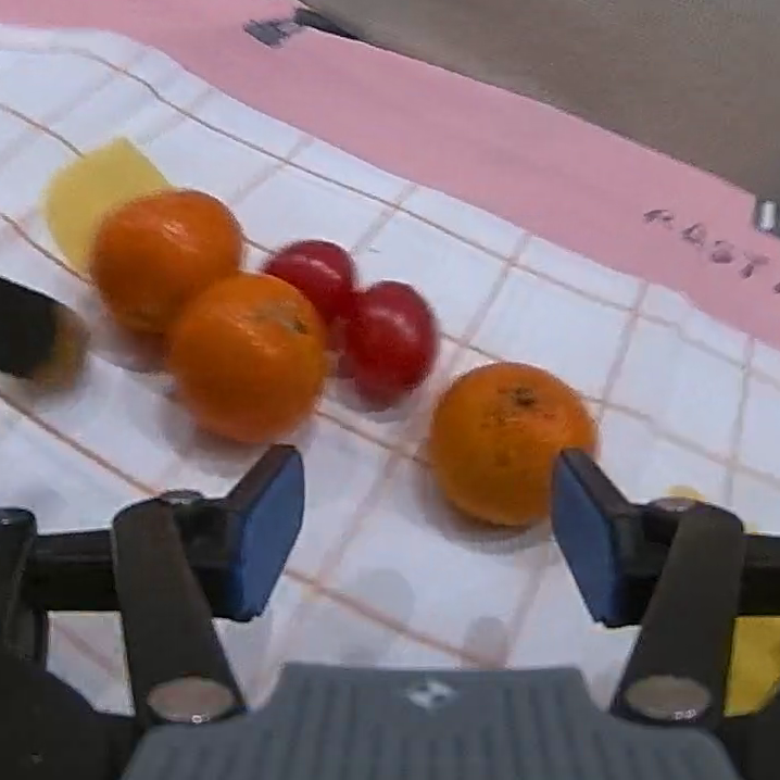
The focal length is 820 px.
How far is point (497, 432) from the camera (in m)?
0.201
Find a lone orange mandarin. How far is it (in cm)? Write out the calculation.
Location: (513, 440)
Opposite edges: (452, 510), (555, 375)
Span in pixels = sqrt((555 - 452)**2 + (510 - 375)**2) = 170 px
Real span ~ 4.5 cm
Depth = focal length * real span / span in pixels = 820 * 4.5 / 170 = 21.7 cm
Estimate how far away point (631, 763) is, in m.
0.047
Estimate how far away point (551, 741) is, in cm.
5.0
